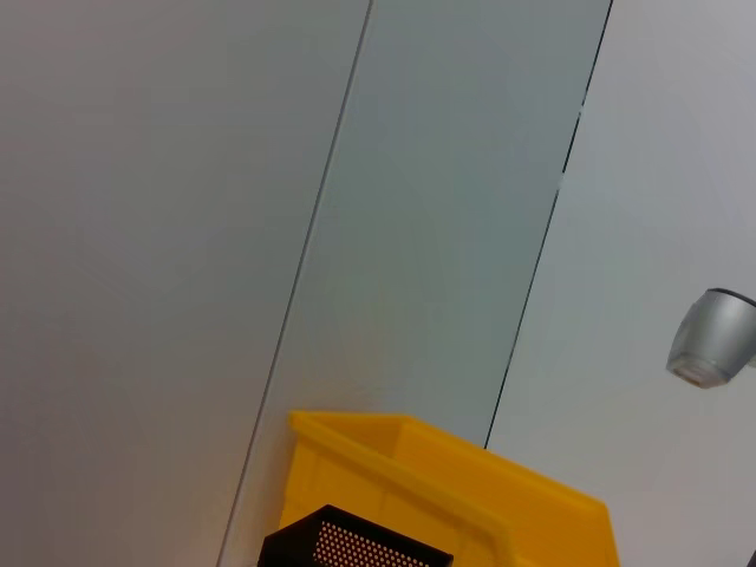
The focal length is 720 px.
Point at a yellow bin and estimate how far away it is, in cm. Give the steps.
Pixel: (395, 471)
Edge pixels: (293, 459), (611, 533)
Size in pixels = sqrt((611 - 293)^2 + (533 - 459)^2) = 326 px
Physical size ≈ 22.6 cm
Distance = focal length * physical size / size in pixels = 720 * 22.6 / 326 = 49.9 cm
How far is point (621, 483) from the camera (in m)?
0.777
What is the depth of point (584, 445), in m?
0.801
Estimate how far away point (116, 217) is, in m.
0.376
